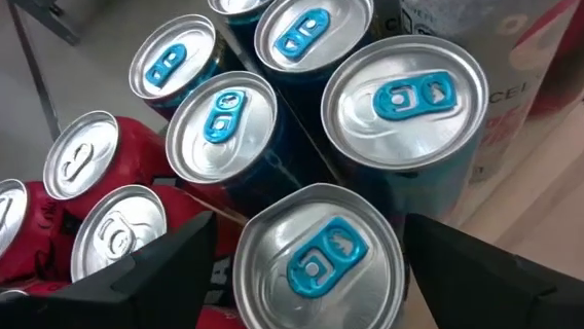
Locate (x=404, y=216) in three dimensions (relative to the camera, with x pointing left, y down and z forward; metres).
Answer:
(-0.044, 0.020, 0.132)

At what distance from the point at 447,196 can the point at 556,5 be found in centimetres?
6.7

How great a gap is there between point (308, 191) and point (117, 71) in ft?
7.448

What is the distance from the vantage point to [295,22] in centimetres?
14.2

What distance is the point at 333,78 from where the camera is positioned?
0.393ft

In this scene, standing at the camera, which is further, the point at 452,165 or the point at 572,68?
the point at 572,68

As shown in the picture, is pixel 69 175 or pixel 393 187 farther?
pixel 69 175

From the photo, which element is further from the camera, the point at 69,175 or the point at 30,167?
the point at 30,167

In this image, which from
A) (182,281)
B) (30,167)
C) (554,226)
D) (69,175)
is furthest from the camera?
(30,167)

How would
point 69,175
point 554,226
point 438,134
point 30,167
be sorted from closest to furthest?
point 438,134
point 69,175
point 554,226
point 30,167

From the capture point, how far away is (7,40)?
112.36 inches

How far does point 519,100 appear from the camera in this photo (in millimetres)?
138

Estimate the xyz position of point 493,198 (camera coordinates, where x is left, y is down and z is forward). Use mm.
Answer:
(-150, 26, 253)

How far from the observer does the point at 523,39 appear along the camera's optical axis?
10.5 centimetres

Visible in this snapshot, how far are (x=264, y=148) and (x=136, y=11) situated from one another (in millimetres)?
2554

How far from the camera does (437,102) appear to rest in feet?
0.343

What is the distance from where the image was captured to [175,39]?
0.167 metres

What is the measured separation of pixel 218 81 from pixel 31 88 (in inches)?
115.31

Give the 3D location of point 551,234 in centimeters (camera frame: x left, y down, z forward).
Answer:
(-17.7, 4.8, 23.1)

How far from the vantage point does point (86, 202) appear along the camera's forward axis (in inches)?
6.61

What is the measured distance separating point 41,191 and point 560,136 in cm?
35.5

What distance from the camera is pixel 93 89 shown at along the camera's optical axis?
6.670ft

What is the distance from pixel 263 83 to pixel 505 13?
0.269 ft
